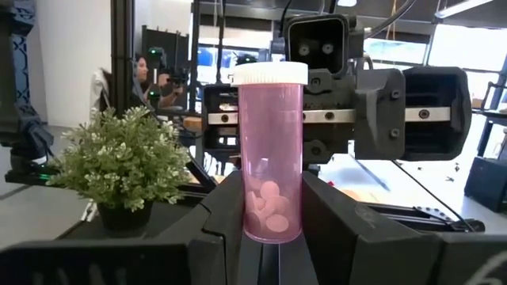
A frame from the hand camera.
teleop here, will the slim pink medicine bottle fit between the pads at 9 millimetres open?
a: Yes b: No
b
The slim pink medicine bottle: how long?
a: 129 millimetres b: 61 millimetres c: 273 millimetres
b
